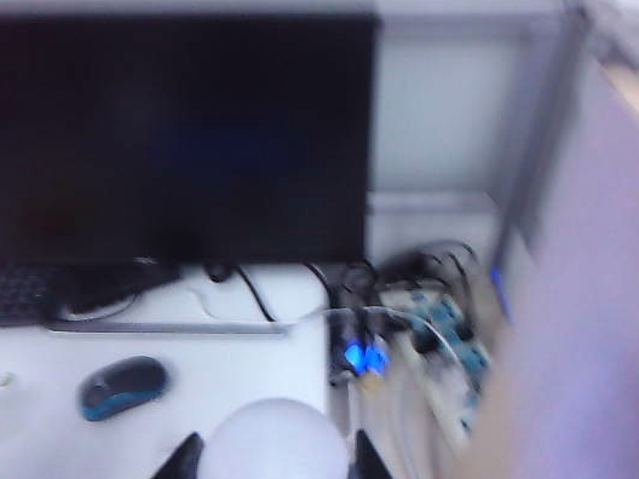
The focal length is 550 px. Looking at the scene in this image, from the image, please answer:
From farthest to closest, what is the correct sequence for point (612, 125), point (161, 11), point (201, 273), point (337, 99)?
1. point (201, 273)
2. point (337, 99)
3. point (161, 11)
4. point (612, 125)

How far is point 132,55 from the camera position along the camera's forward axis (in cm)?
50.9

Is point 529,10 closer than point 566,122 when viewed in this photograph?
Yes

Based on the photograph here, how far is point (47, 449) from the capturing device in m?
0.61

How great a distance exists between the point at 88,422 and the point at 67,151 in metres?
0.30

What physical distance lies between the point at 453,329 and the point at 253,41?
1.475 ft

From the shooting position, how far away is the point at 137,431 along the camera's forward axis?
622mm

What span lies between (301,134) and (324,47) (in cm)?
9.4

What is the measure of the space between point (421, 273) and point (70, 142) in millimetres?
493

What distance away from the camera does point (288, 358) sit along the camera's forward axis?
689mm

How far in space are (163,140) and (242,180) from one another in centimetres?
9.0

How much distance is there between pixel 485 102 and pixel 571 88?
10.1cm

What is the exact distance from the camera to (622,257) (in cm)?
27.9

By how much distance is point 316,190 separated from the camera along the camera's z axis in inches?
23.91

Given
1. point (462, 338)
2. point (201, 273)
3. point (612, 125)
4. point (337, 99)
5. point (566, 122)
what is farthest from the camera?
point (201, 273)

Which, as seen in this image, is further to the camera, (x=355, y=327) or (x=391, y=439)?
(x=355, y=327)

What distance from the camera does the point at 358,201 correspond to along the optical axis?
61.7 cm

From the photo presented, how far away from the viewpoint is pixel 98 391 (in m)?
0.62

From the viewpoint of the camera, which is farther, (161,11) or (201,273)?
(201,273)

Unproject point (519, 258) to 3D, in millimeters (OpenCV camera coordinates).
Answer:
(284, 27, 777)

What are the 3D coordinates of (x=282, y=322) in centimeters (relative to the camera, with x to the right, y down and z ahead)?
(-4.8, 10.8, 72.4)

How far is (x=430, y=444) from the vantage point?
0.66 m

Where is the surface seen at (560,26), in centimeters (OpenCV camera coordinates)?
(26.2, -23.2, 58.7)
